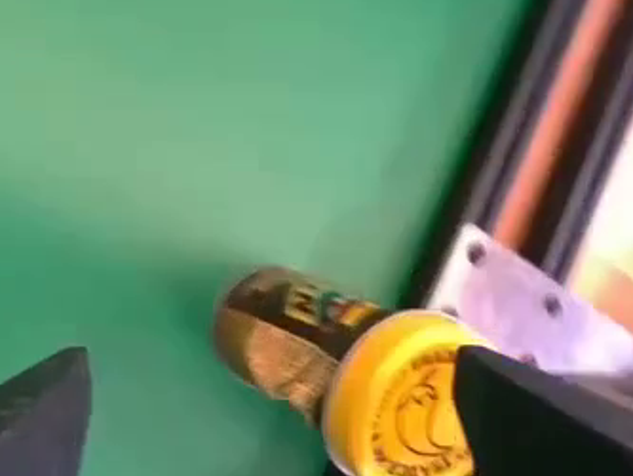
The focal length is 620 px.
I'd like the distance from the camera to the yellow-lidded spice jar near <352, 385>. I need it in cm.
That's 16.5 cm.

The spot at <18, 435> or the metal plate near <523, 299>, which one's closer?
The spot at <18, 435> is nearer the lens.

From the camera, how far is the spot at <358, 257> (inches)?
Its depth is about 10.7 in.

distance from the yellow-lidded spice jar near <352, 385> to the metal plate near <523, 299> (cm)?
Looks like 13.9 cm.

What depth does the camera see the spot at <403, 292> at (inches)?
About 11.2 in from the camera.

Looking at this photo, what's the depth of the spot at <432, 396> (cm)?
Its depth is about 16.9 cm.

